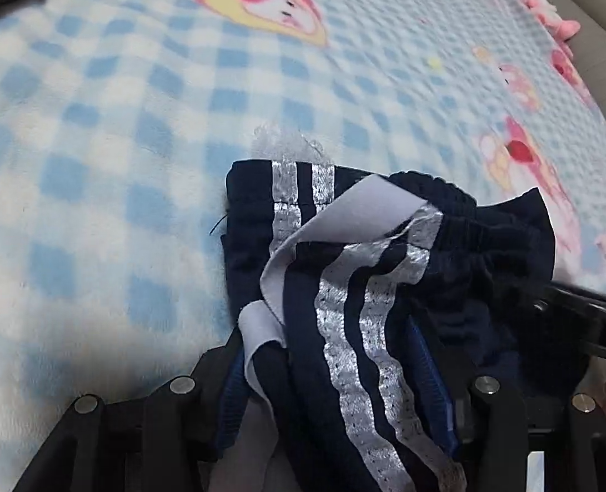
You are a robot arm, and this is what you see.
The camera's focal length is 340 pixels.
Work out how far the point at (x=74, y=254) is from the camera's viewpoint. Answer in meters. Roughly is fine. -> Approximately 0.09 metres.
How far back from the lens is the point at (x=283, y=174) (meters)? Roughly is fine. -> Around 0.12 metres.
Give the depth of the point at (x=144, y=147) relative to the camera. Answer in meters. Roughly is fine. -> Depth: 0.13 metres.
Tell me the distance from the viewpoint to the point at (x=538, y=26). Answer in meters. Roughly is fine. -> About 0.62 metres.
I'm trying to tell which is farther from the camera, the point at (x=194, y=135) or the point at (x=310, y=269). -> My answer is the point at (x=194, y=135).
How much distance separates the camera from the point at (x=252, y=270) (meters)? Roughly is fine. -> 0.12 metres, roughly.
How much is the distance from the point at (x=538, y=26) to the point at (x=194, y=135) (meters)? Roughly is fine. -> It comes to 0.99 metres.
What's the distance between the point at (x=283, y=174) and the point at (x=252, y=270) (meters)? Roughly is fine. -> Estimated: 0.04 metres.
